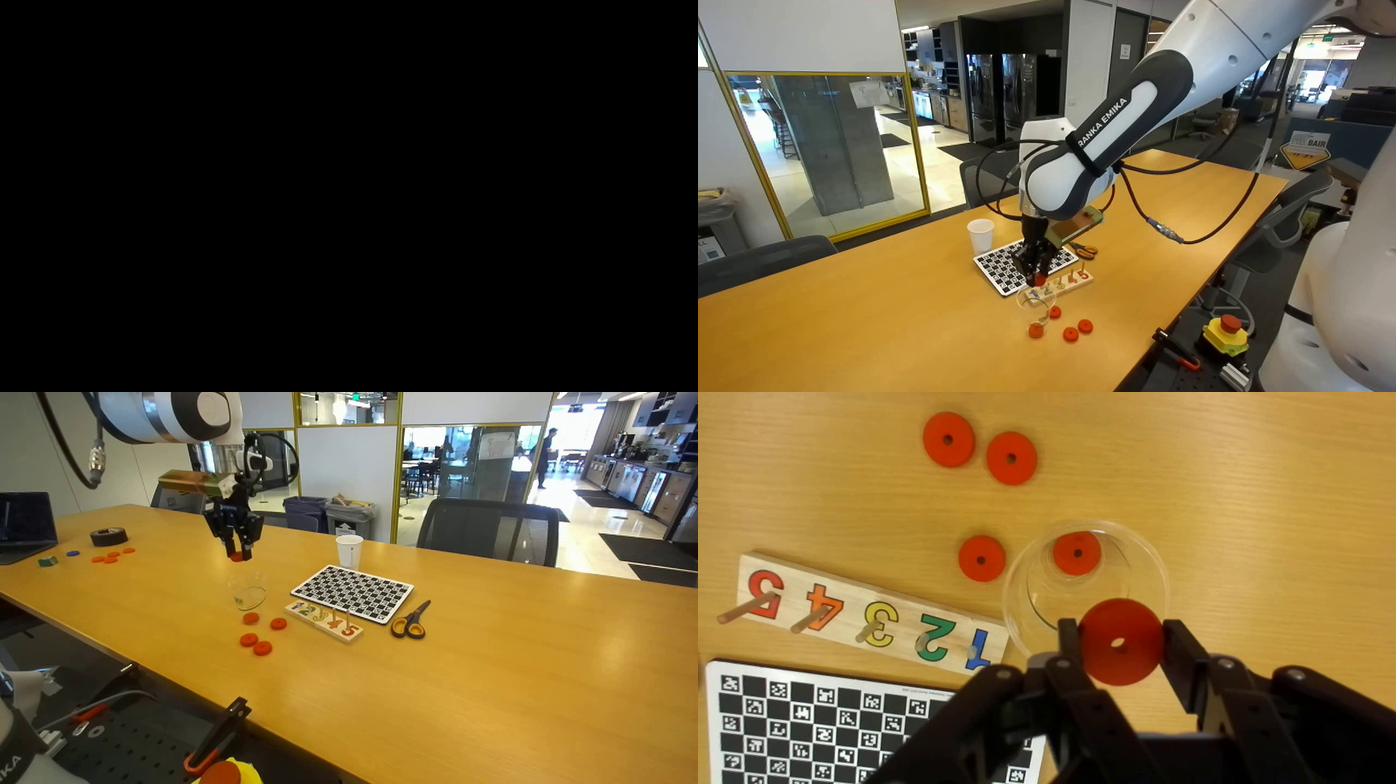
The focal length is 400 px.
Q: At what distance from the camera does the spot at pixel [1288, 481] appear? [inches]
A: 12.0
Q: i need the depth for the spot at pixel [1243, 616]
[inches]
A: 13.6
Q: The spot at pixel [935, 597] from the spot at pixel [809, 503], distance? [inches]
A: 4.6
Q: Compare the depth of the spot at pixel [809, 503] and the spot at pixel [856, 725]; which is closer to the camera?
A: spot at pixel [809, 503]
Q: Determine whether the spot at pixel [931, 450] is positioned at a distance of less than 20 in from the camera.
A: yes
